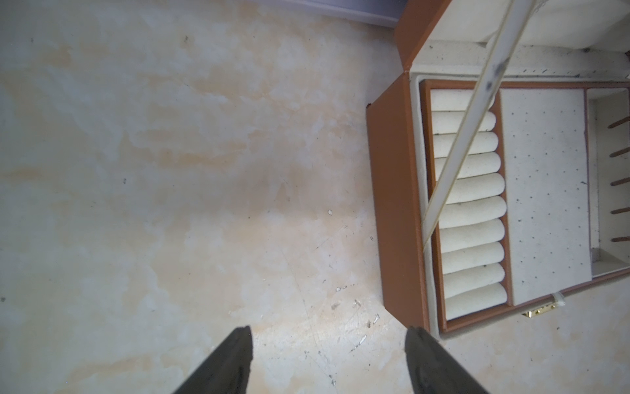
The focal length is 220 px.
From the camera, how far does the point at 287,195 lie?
7.01 inches

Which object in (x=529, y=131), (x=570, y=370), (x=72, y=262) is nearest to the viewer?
(x=72, y=262)

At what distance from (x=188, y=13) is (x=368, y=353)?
11.44 inches

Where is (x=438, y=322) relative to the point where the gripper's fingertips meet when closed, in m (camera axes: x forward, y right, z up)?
(0.047, 0.075, -0.018)

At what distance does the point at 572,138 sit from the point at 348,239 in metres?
0.194

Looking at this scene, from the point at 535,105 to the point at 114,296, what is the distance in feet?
1.072

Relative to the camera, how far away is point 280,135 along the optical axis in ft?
0.573

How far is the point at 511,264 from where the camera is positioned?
0.526 ft

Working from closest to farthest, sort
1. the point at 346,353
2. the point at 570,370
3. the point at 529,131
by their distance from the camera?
the point at 529,131
the point at 346,353
the point at 570,370

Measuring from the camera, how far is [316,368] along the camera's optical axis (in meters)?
0.190

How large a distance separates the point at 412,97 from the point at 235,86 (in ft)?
0.414

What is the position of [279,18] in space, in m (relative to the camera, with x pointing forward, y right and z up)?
(0.171, -0.033, 0.138)

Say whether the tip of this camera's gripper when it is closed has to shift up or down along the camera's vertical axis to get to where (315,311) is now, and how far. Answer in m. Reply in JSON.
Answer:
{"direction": "down", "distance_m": 0.031}

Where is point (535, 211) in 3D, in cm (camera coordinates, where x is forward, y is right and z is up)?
(16.7, 16.2, -0.2)

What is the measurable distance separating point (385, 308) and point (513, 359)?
186 mm

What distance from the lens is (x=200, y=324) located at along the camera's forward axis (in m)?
0.164

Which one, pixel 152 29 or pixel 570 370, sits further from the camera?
pixel 570 370

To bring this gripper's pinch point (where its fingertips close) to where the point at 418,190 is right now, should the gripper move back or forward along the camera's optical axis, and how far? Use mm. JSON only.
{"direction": "forward", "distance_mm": 42}

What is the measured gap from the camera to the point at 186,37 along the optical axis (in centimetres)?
15.5

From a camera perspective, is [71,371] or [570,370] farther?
[570,370]

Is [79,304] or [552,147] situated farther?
[552,147]

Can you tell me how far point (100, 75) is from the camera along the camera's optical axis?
14.3 centimetres

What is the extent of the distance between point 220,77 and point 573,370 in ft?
1.650

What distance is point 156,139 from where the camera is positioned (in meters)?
0.153

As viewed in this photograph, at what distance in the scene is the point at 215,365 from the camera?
6.9 cm

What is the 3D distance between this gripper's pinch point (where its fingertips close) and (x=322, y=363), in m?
0.122

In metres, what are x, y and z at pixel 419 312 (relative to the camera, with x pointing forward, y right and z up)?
(0.145, 0.064, -0.064)
